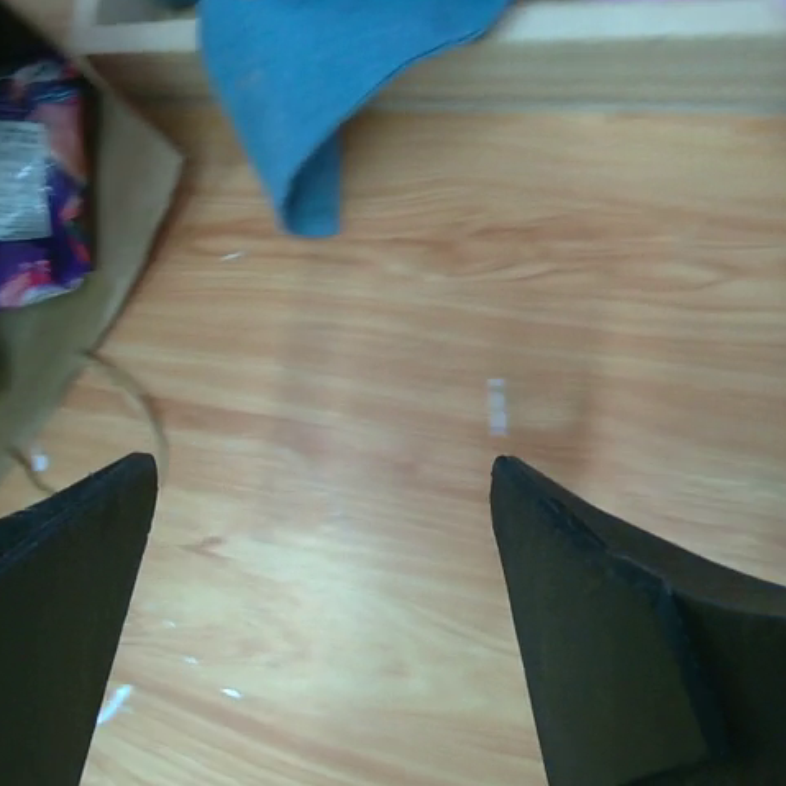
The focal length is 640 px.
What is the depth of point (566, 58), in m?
0.25
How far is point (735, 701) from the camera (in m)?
0.06
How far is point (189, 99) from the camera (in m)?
0.35
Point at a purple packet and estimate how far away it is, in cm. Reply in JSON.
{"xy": [15, 237], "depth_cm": 30.9}
